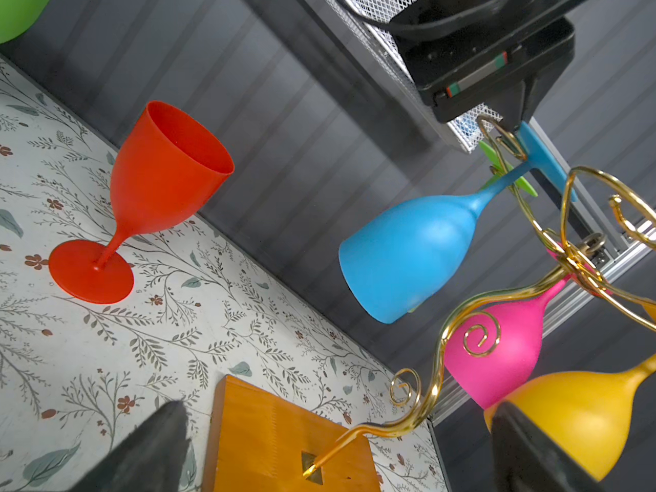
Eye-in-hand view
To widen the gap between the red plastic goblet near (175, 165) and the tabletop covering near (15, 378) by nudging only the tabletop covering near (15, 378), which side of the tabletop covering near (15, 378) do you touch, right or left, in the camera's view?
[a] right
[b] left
a
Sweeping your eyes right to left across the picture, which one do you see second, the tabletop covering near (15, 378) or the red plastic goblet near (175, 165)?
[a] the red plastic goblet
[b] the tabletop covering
b
